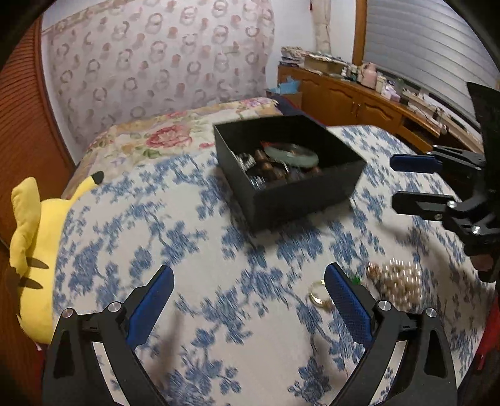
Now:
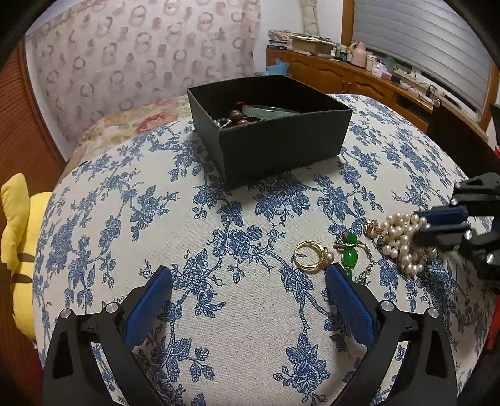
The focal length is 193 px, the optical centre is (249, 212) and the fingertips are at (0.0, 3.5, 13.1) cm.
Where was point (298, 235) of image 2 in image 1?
[312, 276]
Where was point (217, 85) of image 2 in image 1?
[241, 123]
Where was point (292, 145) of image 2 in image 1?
[312, 197]
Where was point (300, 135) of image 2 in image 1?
[320, 189]
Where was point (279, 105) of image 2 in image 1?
[297, 142]
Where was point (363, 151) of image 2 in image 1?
[372, 194]
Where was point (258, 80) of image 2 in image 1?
[281, 121]
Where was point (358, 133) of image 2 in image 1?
[368, 173]
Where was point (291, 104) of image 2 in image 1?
[309, 144]
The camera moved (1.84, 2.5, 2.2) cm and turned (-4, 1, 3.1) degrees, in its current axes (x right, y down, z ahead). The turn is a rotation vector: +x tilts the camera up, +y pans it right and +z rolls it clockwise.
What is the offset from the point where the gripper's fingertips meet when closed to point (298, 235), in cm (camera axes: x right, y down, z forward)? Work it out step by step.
Match in image 1: (312, 276)
Lens distortion: too large to triangulate
Depth by eye: about 13.1 cm
Right of the camera = (x - centre x) * depth / focal length = (298 - 249) * 13.1 / 193 = 3.3 cm
Down from the camera = (y - centre y) * depth / focal length = (235 - 212) * 13.1 / 193 = 1.6 cm
Offset = (right, down, depth) - fingertips = (3.3, 1.6, 13.1) - (0.0, 3.5, 13.1) = (3.3, -1.9, 0.0) cm
Between the fingers? no
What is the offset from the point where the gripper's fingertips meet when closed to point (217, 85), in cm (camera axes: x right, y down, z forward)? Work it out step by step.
Match in image 1: (241, 123)
Lens distortion: too large to triangulate
Depth by eye: about 18.8 cm
Right of the camera: about -3.8 cm
Down from the camera: about -14.9 cm
Offset = (right, down, depth) - fingertips = (-3.8, -14.9, 18.8) - (0.0, 3.5, 13.1) = (-3.8, -18.4, 5.7) cm
Between the fingers? no
